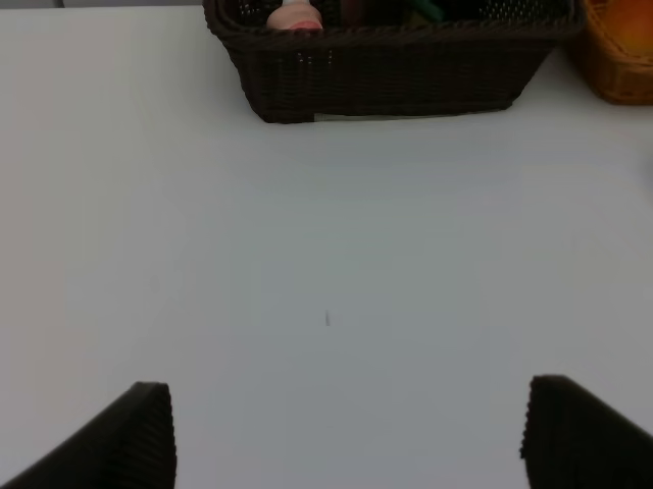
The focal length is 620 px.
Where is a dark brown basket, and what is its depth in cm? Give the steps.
Location: (461, 66)
Opposite edges: (233, 61), (541, 61)
Size in pixels = 541 - 233 = 308 px
Physical size: about 25.3 cm
Distance from the camera = focal length * physical size / size in pixels = 620 * 25.3 / 308 = 50.9 cm
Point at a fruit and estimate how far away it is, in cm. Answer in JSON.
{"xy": [629, 17], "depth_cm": 61.5}
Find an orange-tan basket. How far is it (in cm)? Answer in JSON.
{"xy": [619, 75], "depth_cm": 56.2}
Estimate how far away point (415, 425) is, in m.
0.398
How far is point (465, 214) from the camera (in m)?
0.513
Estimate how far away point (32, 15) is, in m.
0.639
